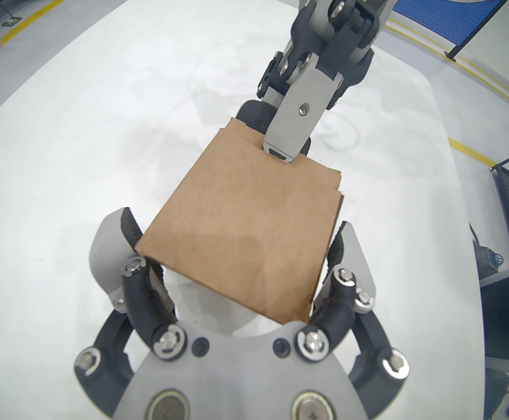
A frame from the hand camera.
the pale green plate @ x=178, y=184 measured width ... Pale green plate not found.
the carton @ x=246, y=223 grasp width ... 81 millimeters.
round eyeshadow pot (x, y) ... No round eyeshadow pot in this image.
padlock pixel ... Not in the image.
